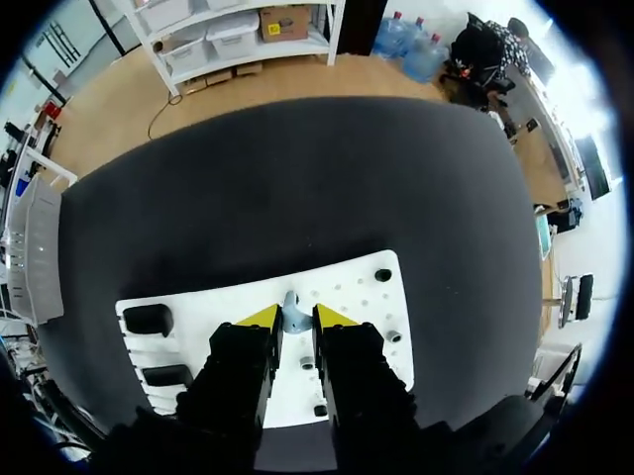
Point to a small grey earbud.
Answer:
(289, 314)

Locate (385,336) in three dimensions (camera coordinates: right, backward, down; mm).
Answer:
(74, -163, 97)

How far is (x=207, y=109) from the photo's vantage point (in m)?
1.056

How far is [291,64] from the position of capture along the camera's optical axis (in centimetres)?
113.9

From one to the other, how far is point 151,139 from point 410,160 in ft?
4.914

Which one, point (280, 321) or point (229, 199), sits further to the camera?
point (229, 199)

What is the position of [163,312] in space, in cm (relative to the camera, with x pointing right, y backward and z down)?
(-11.8, -13.8, 6.8)

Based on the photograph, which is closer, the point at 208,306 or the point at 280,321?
the point at 280,321

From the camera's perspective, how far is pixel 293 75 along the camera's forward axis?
1117mm

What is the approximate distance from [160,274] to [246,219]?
0.106m

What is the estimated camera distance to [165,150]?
7.58 inches

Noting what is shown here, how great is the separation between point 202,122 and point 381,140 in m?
0.206

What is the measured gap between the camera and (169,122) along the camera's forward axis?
1040 millimetres

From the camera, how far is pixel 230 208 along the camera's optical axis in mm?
184

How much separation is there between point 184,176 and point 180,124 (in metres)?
1.244

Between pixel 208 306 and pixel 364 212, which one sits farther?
pixel 364 212

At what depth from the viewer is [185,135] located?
197 millimetres

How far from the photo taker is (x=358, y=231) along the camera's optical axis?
18.5cm
